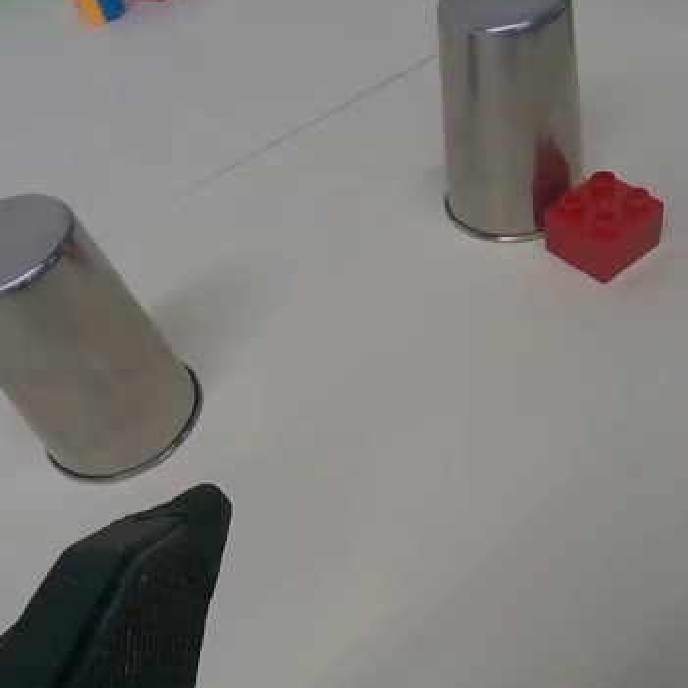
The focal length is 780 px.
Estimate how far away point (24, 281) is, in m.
0.219
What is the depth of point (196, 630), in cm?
9.0
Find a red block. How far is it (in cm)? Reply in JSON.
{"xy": [604, 226], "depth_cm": 27.6}
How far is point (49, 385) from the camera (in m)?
0.243
